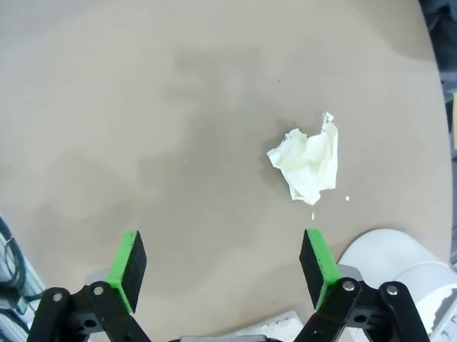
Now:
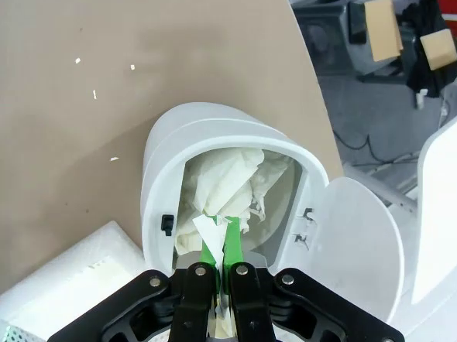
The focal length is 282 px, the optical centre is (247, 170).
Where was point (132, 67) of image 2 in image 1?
[347, 199]
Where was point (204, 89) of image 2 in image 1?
[389, 219]
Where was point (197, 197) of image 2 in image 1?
hidden
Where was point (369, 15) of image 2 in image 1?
[456, 106]
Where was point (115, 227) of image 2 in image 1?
[296, 317]
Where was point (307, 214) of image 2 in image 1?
[453, 319]
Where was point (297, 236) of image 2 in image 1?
[443, 331]
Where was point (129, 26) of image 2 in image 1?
[352, 165]
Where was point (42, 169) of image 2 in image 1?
[245, 269]
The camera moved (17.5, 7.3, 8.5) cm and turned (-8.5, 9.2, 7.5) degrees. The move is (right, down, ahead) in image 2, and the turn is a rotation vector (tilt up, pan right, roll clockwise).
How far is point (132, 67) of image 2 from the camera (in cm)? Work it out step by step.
Match in image 1: (347, 199)
Lens distortion: too large to triangulate
Depth: about 24.3 cm
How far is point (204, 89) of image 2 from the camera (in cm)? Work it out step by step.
Match in image 1: (389, 219)
Lens distortion: too large to triangulate
Depth: about 27.5 cm
